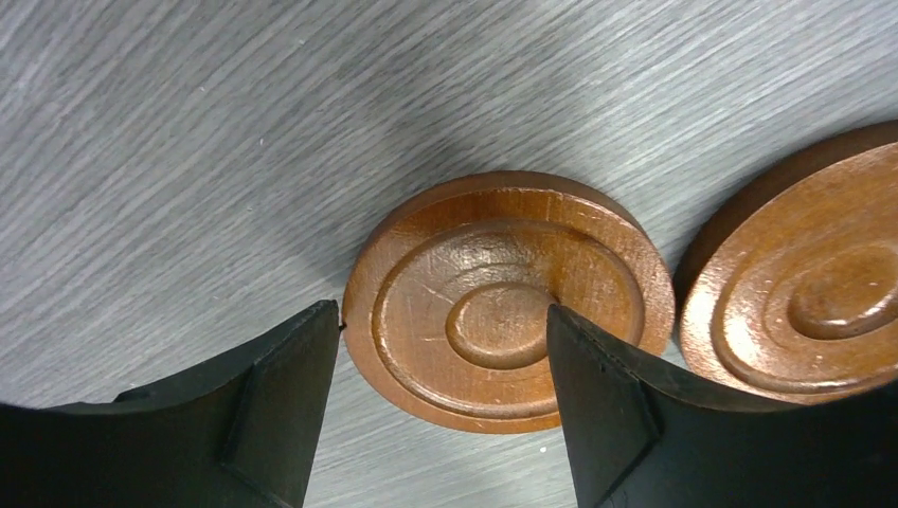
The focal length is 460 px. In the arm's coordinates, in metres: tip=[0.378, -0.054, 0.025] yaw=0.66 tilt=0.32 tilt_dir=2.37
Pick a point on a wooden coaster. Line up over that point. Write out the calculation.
Wooden coaster: pixel (509, 242)
Spot straight below the gripper: (441, 306)
Gap right in the picture ≈ 0.021 m
Gap up in the picture ≈ 0.025 m
Picture right, in the arm's axes = (cos(yaw), sin(yaw)) = (cos(0.66), sin(0.66)) = (0.790, 0.613)
Picture up, in the arm's axes = (-sin(yaw), cos(yaw)) = (-0.613, 0.790)
Move = gap right × picture right + gap up × picture up = 0.021 × (0.790, 0.613) + 0.025 × (-0.613, 0.790) = (0.001, 0.033) m
Target = tip + move = (0.378, -0.054) + (0.001, 0.033) = (0.379, -0.021) m
Length of the move = √(0.001² + 0.033²) = 0.033 m
Already lined up (within 0.02 m)? 0.033 ≥ 0.02, so no
